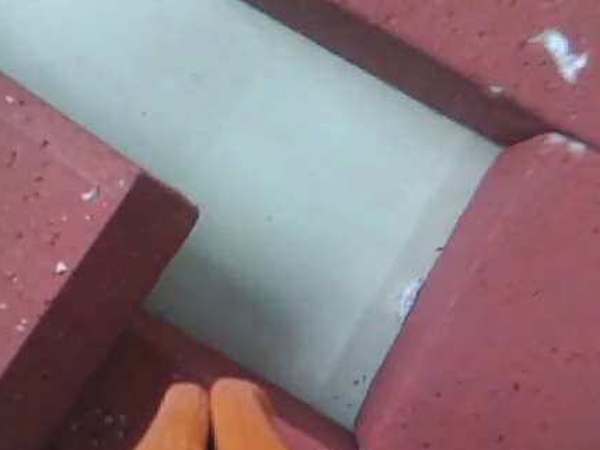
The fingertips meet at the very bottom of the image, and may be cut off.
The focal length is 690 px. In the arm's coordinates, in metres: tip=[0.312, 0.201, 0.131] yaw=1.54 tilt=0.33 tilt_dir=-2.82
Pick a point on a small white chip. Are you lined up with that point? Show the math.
Small white chip: at (558, 49)
Going straight down, the gripper lands at: (251, 318)
Offset right in the picture ≈ 0.091 m
Offset up in the picture ≈ 0.089 m
Picture right, in the arm's axes = (cos(yaw), sin(yaw)) = (cos(1.54), sin(1.54)) = (0.031, 1.000)
Picture up, in the arm's axes = (-sin(yaw), cos(yaw)) = (-1.000, 0.031)
Move = offset right · picture right + offset up · picture up = 0.091 · (0.031, 1.000) + 0.089 · (-1.000, 0.031) = (-0.086, 0.094) m
New position = tip + move = (0.312, 0.201) + (-0.086, 0.094) = (0.226, 0.295) m
Distance to move = √((-0.086)² + 0.094²) = 0.127 m
Lined up (within 0.02 m)? 0.127 ≥ 0.02, so no
